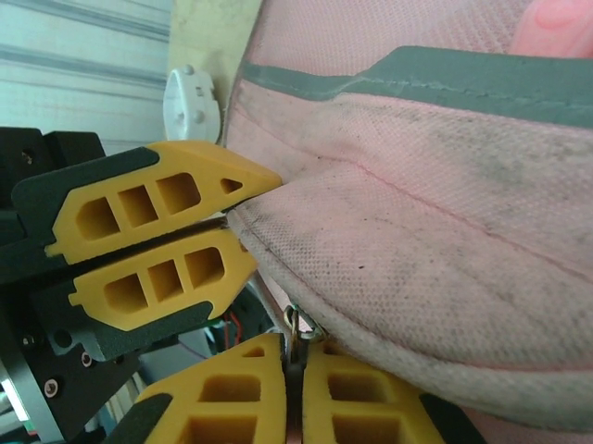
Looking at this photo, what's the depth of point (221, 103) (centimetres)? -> 42.5 centimetres
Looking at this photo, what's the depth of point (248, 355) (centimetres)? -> 7.9 centimetres
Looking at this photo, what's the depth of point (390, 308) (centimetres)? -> 7.2 centimetres
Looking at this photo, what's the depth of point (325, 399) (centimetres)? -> 6.2 centimetres
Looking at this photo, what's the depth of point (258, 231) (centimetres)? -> 9.4 centimetres
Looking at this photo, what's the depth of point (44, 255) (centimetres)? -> 9.8 centimetres
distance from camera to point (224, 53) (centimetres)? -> 40.9 centimetres
